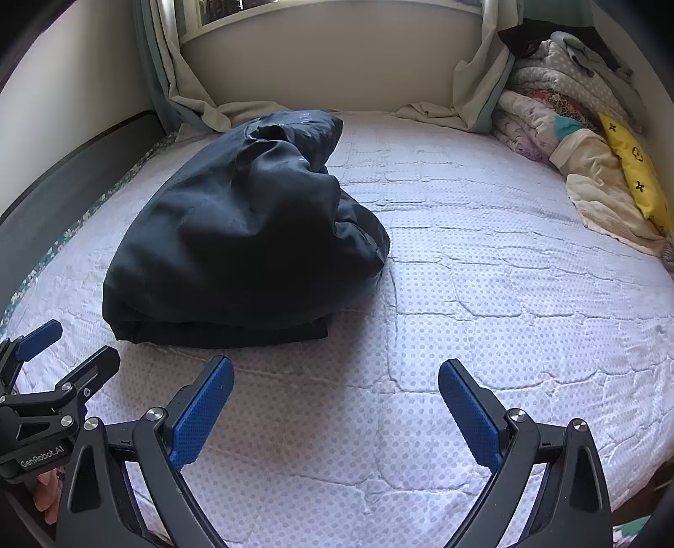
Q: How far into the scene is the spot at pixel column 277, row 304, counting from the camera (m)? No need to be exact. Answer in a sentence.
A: Looking through the camera, the spot at pixel column 277, row 304 is about 0.15 m away.
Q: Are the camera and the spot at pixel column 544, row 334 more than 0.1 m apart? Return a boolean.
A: True
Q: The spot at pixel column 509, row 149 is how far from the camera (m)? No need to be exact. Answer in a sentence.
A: The distance from the camera to the spot at pixel column 509, row 149 is 0.54 m.
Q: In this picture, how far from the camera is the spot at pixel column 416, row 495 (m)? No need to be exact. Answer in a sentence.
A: The distance from the camera to the spot at pixel column 416, row 495 comes out to 0.12 m.
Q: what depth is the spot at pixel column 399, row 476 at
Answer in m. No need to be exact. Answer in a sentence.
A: Relative to the camera, the spot at pixel column 399, row 476 sits at a depth of 0.13 m.
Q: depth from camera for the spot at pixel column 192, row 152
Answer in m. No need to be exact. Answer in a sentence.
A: The depth of the spot at pixel column 192, row 152 is 0.70 m.
